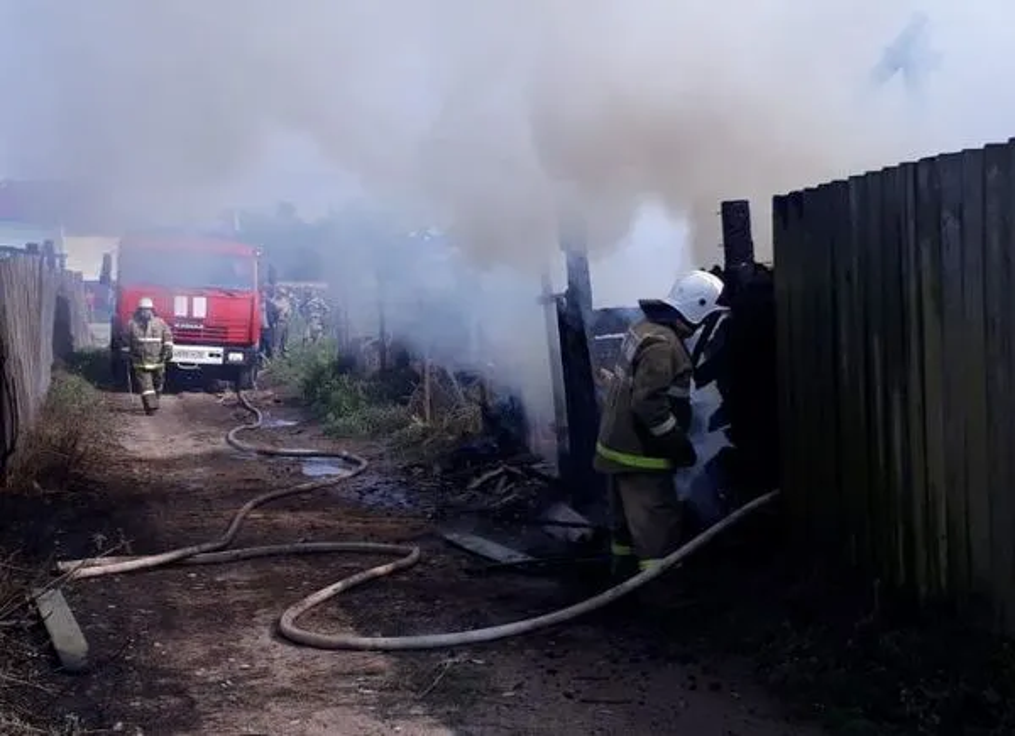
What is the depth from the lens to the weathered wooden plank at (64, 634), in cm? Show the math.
Edge pixels: (46, 588), (80, 670)
Physical size across the view ≈ 38.0 cm
Size in pixels = √((80 − 46)² + (670 − 588)²) = 89 px
Focal length ≈ 1160 px
Depth = focal length × physical size / size in pixels = 1160 × 38.0 / 89 = 495.3 cm
